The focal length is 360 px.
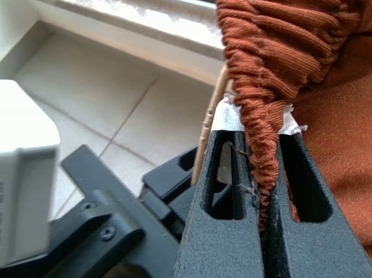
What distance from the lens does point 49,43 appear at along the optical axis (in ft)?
4.597

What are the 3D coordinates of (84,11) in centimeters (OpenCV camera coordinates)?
(-26.5, -34.0, 99.5)

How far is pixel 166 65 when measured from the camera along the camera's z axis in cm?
104.1

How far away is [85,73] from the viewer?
1.266m

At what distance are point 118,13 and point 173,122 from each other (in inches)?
12.68

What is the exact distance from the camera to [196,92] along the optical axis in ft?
3.432

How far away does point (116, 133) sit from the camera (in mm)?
1109

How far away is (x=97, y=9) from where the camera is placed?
0.942 m

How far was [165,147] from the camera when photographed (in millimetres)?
1018

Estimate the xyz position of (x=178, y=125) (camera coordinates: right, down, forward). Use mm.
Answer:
(-16, -37, 1028)

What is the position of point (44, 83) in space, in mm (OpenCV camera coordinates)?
(-483, -192, 1319)

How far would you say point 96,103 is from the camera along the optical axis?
3.909 ft

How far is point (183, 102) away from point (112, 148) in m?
0.244

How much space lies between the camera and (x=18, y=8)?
127.5 cm
